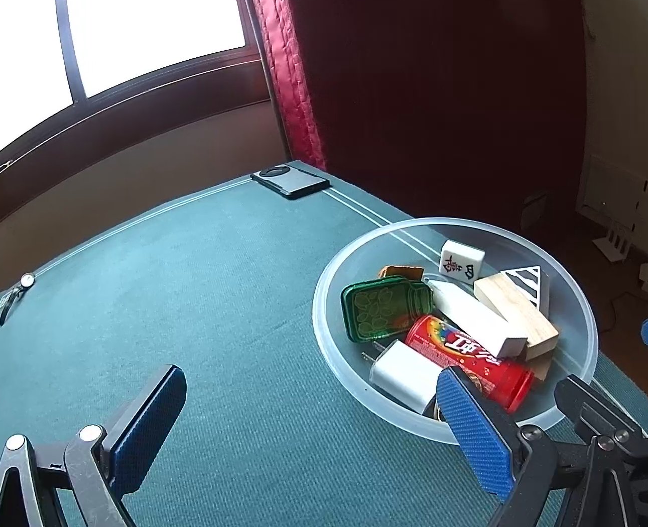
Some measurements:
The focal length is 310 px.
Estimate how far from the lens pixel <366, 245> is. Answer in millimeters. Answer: Relative to the camera, pixel <366, 245> sits at a depth of 282 mm.
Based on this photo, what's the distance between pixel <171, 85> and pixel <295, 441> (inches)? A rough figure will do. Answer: The Euclidean distance from pixel <171, 85> to pixel <295, 441> measures 29 in.
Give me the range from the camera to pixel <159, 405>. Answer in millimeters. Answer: The camera sees pixel <159, 405> at a depth of 79 mm.
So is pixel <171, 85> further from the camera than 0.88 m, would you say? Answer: No
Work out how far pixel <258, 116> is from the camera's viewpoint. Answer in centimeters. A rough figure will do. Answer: Looking through the camera, pixel <258, 116> is about 70 cm away.
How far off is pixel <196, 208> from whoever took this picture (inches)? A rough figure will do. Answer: Pixel <196, 208> has a depth from the camera of 19 in.
